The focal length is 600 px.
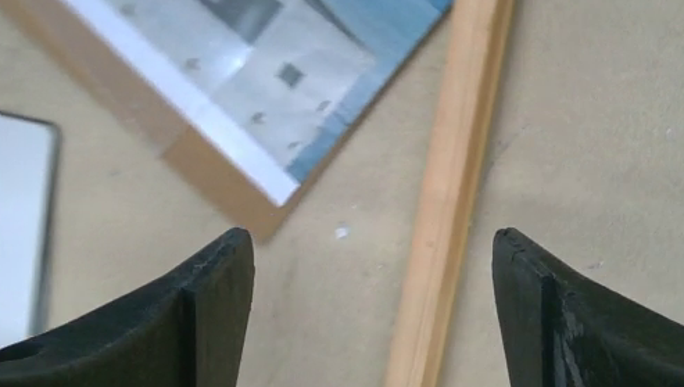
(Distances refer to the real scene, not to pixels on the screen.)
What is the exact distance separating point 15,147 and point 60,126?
2.8cm

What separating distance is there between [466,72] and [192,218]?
14.8 centimetres

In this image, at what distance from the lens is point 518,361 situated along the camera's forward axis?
0.122 metres

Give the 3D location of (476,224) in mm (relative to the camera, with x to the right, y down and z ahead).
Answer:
(57, 13, 252)

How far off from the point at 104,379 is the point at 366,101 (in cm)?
19.5

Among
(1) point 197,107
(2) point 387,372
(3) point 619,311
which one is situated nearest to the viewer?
(3) point 619,311

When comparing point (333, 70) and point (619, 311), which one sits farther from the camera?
point (333, 70)

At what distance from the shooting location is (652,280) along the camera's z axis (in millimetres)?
232

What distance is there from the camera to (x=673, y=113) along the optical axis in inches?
8.72

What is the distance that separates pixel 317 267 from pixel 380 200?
4.3 centimetres

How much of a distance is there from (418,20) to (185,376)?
0.597ft

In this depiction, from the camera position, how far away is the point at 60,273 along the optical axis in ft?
1.051

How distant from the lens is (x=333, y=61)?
254 millimetres

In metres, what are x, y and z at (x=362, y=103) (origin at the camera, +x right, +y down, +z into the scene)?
(0.009, -0.038, 0.253)

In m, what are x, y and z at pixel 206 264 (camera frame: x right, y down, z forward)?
(-0.026, 0.013, 0.118)

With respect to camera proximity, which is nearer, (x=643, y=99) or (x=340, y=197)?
(x=643, y=99)

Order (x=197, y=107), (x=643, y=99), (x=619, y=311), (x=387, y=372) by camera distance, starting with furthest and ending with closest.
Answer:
(x=197, y=107), (x=387, y=372), (x=643, y=99), (x=619, y=311)

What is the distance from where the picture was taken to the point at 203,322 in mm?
107

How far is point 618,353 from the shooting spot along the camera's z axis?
73 mm

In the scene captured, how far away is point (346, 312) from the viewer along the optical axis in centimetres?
27.4

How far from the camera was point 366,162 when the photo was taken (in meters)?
0.261

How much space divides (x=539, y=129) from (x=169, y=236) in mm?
178

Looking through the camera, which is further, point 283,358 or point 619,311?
point 283,358
